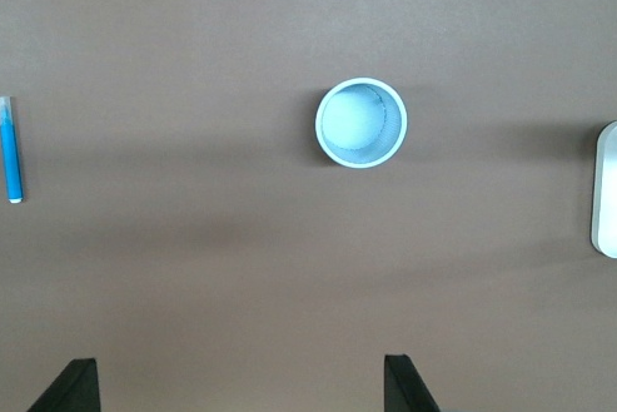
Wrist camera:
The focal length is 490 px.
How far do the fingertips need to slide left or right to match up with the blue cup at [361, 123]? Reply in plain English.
The horizontal offset in the image from the tool tip to the blue cup at [361, 123] is 11.7 cm right.
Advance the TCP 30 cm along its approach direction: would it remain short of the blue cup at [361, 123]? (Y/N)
Y.
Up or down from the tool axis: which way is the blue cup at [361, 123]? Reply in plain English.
In the gripper's frame, pointing straight at the blue cup at [361, 123] requires the gripper to move up.
